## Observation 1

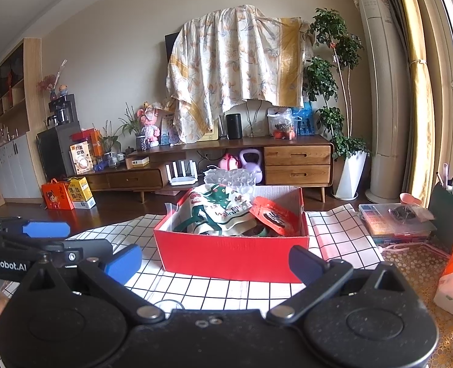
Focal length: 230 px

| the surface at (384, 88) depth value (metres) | 1.2 |
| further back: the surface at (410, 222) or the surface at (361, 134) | surface at (361, 134) |
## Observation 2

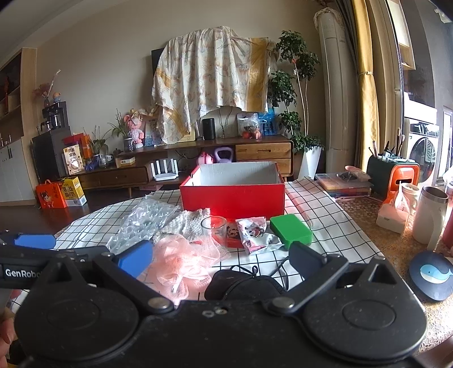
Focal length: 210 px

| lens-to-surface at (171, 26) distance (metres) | 1.6 |
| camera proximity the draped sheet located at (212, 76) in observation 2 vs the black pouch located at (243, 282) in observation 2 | black pouch |
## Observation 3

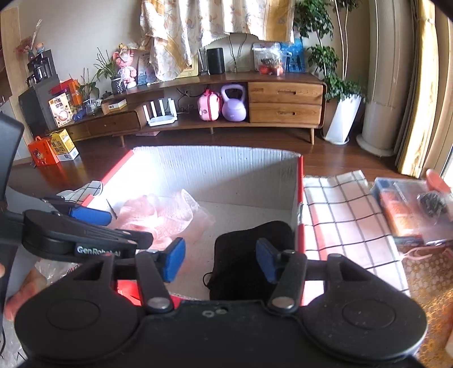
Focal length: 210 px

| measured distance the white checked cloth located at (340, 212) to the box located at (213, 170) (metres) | 0.2 |
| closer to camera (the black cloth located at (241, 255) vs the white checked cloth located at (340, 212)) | black cloth |
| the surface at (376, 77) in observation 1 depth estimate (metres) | 1.3 |
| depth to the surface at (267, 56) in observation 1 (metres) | 1.6 |
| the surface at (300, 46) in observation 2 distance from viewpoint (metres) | 1.4 |
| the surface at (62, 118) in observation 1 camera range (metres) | 1.9 |
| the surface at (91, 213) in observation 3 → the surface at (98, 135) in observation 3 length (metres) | 1.8 |
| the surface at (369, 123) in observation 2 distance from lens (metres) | 1.4 |
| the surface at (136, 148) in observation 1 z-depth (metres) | 2.1 |
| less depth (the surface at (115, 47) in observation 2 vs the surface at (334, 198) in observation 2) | surface at (334, 198) in observation 2 |
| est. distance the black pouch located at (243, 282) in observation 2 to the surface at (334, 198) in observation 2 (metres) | 0.5 |
